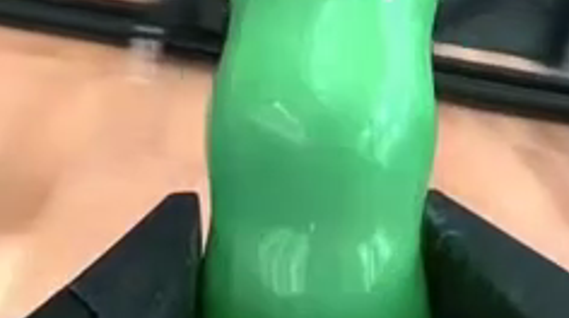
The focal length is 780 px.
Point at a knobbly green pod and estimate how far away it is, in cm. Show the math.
Position in the image: (321, 138)
Opposite edges: (211, 162), (430, 167)
Size in pixels = √((430 − 211)² + (167 − 162)²) = 219 px
True size ≈ 2.3 cm
Depth = focal length × true size / size in pixels = 780 × 2.3 / 219 = 8.2 cm
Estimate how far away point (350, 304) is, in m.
0.080
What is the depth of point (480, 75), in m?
0.717
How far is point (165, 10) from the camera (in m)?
0.705
